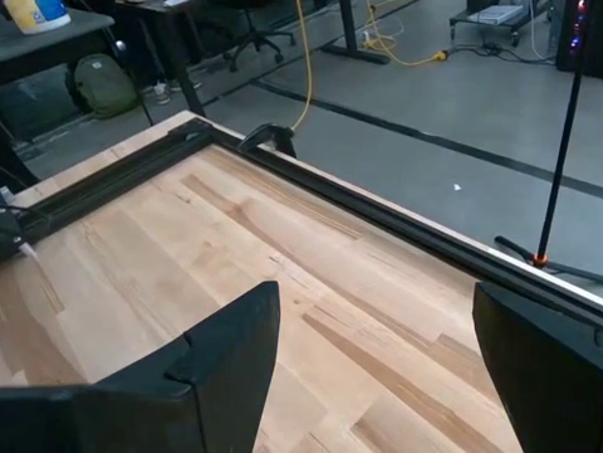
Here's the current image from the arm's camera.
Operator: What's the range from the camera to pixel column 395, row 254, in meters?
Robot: 0.433 meters
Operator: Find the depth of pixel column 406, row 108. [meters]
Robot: 2.588 meters
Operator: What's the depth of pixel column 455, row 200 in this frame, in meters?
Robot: 1.836 meters
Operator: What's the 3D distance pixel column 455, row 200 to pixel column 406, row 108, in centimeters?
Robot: 98.9 centimeters
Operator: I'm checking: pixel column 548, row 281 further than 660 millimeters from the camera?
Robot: no
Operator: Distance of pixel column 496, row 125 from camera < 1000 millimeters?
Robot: no
